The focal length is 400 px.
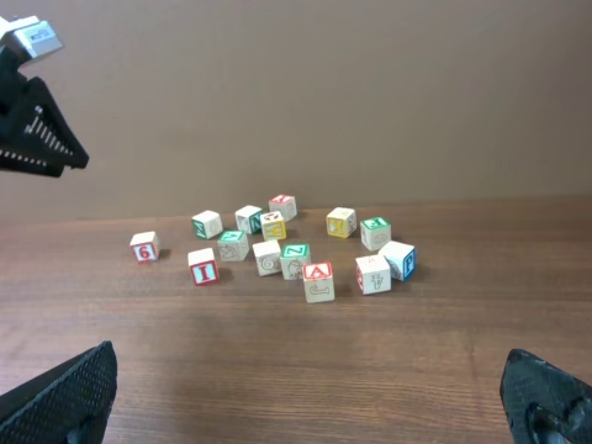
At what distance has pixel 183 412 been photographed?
0.318 metres

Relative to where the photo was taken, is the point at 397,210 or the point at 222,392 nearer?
the point at 222,392

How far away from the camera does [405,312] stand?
1.278 ft

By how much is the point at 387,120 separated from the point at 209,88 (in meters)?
0.263

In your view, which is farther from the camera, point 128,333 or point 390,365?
point 128,333

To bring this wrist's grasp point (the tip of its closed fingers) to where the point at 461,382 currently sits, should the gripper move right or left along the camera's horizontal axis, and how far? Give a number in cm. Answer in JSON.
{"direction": "right", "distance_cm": 12.6}

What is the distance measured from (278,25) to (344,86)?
0.120 metres

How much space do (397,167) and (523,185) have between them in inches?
7.33

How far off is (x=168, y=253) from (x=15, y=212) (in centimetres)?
38.8

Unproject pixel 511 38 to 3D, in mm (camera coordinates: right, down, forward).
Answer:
(273, -232, 494)

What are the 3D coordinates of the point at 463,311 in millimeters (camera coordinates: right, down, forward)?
(161, 86, 378)

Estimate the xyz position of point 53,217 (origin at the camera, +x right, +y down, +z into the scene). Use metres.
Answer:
(-0.441, -0.008, 0.739)

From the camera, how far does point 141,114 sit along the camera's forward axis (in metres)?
0.622

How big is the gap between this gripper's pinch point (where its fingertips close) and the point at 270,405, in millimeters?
244

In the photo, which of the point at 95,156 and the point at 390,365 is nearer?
the point at 390,365

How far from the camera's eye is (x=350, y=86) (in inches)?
21.79

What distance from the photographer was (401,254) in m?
0.429

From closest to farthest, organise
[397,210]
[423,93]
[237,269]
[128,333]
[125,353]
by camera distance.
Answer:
[125,353] → [128,333] → [237,269] → [423,93] → [397,210]

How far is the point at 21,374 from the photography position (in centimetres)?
38.3

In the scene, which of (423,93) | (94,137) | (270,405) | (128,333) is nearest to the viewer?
(270,405)

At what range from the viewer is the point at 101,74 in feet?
1.979

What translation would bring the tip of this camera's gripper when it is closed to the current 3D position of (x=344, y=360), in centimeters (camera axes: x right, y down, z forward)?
(3.9, 8.5, 24.9)

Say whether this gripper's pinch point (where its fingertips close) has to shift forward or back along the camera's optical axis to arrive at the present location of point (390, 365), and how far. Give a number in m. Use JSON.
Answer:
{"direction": "forward", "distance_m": 0.236}

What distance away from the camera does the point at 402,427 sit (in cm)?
28.0

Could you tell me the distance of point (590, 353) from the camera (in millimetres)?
312

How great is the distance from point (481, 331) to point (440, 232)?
19.2 cm

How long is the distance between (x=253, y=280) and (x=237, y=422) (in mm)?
193
